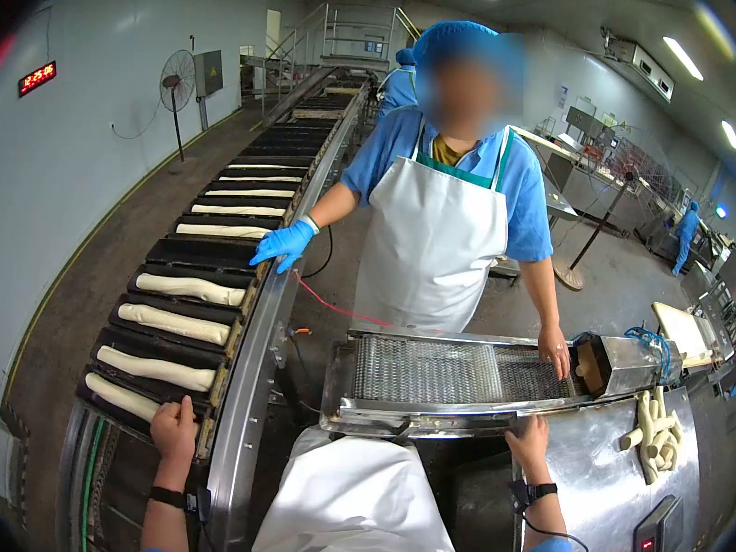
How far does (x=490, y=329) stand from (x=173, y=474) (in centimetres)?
193.6

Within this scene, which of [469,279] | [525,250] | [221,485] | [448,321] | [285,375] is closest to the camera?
[221,485]

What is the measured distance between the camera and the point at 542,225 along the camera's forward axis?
22.96 inches

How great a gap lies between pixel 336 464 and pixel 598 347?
2.580 ft

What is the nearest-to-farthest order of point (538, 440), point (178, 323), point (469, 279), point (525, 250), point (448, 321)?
point (538, 440), point (178, 323), point (525, 250), point (469, 279), point (448, 321)

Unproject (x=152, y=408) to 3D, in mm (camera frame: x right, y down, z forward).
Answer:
(-421, 252, 385)

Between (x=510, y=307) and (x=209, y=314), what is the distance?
174.5cm

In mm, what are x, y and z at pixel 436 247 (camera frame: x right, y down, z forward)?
(158, -66, 640)

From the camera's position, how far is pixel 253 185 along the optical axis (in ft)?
3.057

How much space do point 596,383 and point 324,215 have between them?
3.044 ft

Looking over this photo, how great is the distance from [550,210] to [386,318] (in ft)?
4.595

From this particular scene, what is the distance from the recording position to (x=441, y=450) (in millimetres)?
1216

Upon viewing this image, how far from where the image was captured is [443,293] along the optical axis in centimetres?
72.2

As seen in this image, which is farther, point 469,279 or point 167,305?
point 469,279

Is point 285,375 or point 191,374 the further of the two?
point 285,375

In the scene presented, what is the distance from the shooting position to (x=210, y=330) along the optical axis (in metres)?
0.538

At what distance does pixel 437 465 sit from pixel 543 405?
84.4 centimetres

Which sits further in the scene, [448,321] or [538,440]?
[448,321]

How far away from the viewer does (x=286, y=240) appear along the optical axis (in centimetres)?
68.4

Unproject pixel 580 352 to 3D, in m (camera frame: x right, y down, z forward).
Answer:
(0.670, 0.230, 0.680)

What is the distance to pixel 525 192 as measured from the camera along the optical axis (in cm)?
55.5

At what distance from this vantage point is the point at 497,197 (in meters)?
0.567

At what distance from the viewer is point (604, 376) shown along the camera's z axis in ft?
1.817
